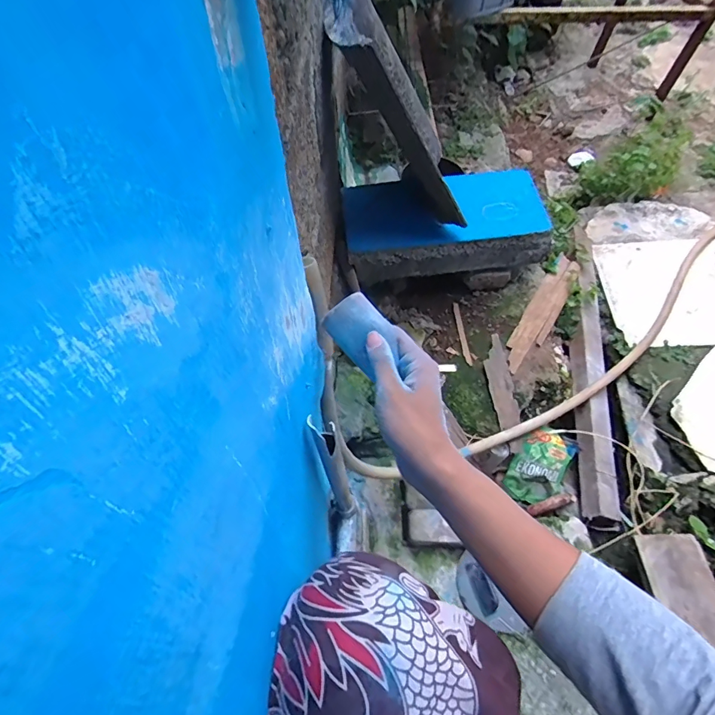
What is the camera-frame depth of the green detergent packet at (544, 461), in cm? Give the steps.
Edges: (554, 430), (523, 504)
Actual size parallel to the image plane ≈ 14.8 cm
Size in pixels = √((554 − 523)² + (504 − 430)²) = 80 px
Focal length ≈ 430 px
Distance = focal length × actual size ÷ size in pixels = 430 × 14.8 ÷ 80 = 79.5 cm
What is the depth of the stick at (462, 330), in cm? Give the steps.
Edges: (453, 302), (470, 366)
Actual size parallel to the image plane ≈ 13.5 cm
Size in pixels = √((470 − 453)² + (366 − 302)²) = 66 px
Distance = focal length × actual size ÷ size in pixels = 430 × 13.5 ÷ 66 = 88.0 cm
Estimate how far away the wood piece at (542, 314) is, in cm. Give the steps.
Edges: (570, 260), (510, 372)
Actual size parallel to the image plane ≈ 25.9 cm
Size in pixels = √((570 − 510)² + (372 − 260)²) = 127 px
Distance = focal length × actual size ÷ size in pixels = 430 × 25.9 ÷ 127 = 87.7 cm
